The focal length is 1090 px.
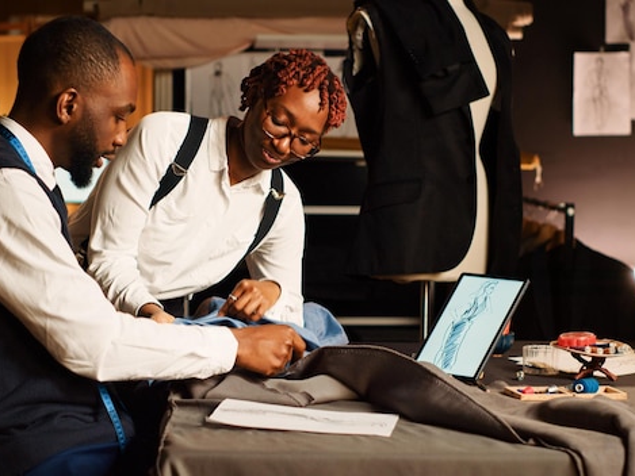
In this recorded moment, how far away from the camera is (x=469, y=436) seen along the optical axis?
4.75 feet

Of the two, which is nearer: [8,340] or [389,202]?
[8,340]

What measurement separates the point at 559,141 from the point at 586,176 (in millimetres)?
205

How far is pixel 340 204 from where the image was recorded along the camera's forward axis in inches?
177

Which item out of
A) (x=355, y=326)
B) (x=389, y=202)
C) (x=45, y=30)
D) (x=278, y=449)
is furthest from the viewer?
(x=355, y=326)

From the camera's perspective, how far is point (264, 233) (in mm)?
2390

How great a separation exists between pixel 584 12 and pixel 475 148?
2.12m

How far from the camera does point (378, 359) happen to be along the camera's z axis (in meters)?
1.60

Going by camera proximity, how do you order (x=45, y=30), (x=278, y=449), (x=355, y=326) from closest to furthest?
(x=278, y=449) → (x=45, y=30) → (x=355, y=326)

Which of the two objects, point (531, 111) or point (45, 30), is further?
point (531, 111)

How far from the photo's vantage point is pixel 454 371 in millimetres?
1932

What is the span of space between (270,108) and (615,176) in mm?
3272

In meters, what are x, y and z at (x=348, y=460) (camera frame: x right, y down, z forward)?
(0.04, 0.27, 1.35)

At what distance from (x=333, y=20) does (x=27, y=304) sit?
3.44m

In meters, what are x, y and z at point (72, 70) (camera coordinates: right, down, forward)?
(-0.37, -0.25, 1.62)

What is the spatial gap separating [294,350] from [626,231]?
365 cm

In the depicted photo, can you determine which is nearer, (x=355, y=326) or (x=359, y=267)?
(x=359, y=267)

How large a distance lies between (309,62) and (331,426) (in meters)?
0.95

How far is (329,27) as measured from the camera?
4.70 metres

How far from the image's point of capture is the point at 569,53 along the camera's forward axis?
5.05m

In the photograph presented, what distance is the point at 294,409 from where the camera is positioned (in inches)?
61.3

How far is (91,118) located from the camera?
162 centimetres

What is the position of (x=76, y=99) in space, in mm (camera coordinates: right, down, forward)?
(-358, -206, 1612)
